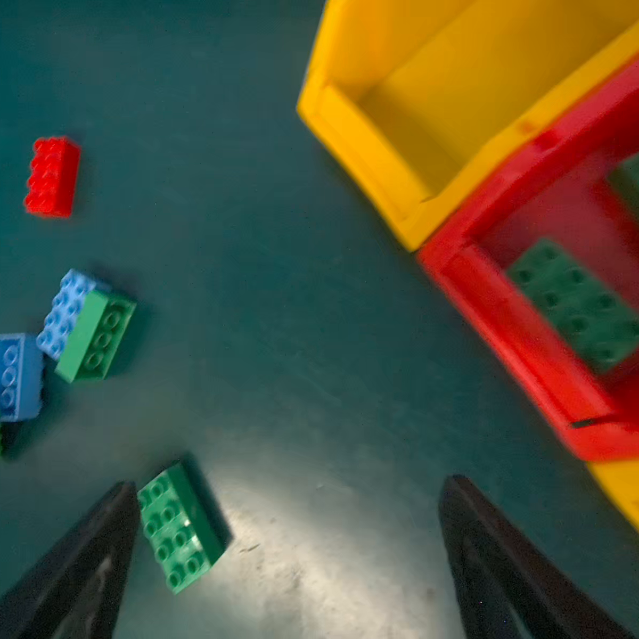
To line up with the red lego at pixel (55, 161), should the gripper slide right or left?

left

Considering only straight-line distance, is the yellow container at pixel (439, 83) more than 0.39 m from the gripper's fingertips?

nope

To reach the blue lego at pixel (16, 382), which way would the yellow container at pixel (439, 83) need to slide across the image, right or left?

left

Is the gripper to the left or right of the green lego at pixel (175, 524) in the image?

right

